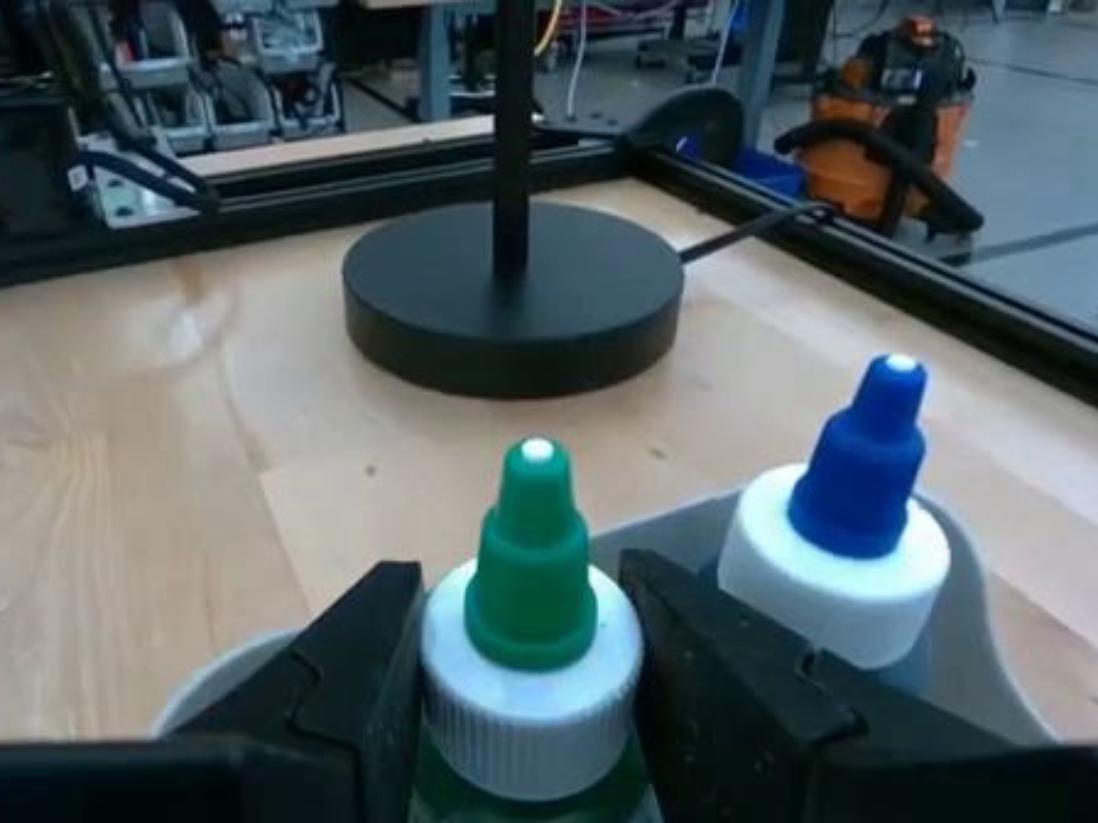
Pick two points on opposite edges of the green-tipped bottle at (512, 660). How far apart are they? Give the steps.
Actual span ≈ 2.4 cm
Opposite edges: (422, 660), (640, 660)
Span in pixels = 640 - 422 = 218 px
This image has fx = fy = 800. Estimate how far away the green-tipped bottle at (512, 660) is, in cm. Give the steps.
Distance = focal length * actual span / span in pixels = 800 * 2.4 / 218 = 8.8 cm
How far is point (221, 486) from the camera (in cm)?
27.3
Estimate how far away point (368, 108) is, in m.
3.411
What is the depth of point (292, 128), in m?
1.949
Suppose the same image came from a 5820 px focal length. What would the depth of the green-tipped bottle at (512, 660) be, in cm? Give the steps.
Distance = focal length * actual span / span in pixels = 5820 * 2.4 / 218 = 64.1 cm
